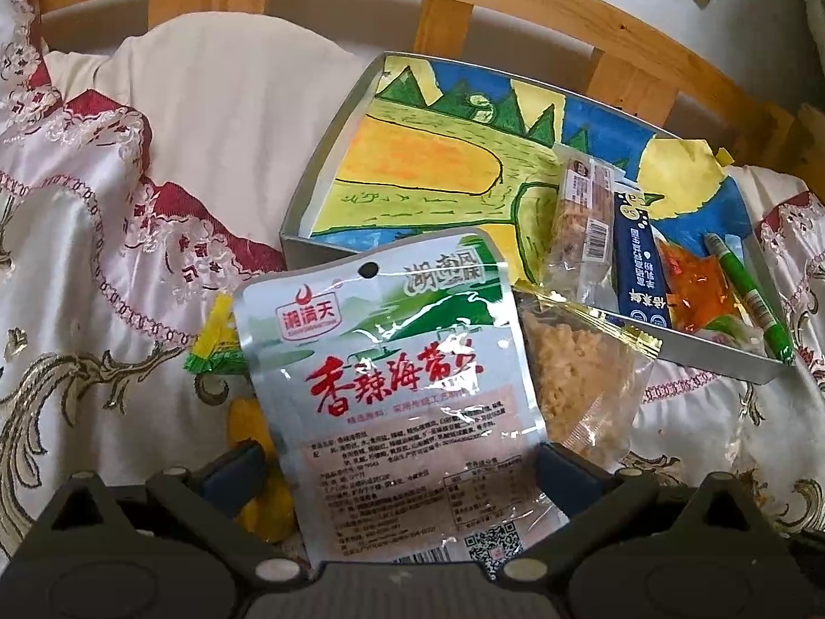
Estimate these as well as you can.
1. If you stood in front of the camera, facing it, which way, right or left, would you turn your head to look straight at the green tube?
left
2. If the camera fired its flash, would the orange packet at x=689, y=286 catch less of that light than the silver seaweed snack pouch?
yes
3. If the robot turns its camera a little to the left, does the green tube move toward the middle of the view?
no
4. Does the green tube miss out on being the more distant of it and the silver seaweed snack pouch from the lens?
no
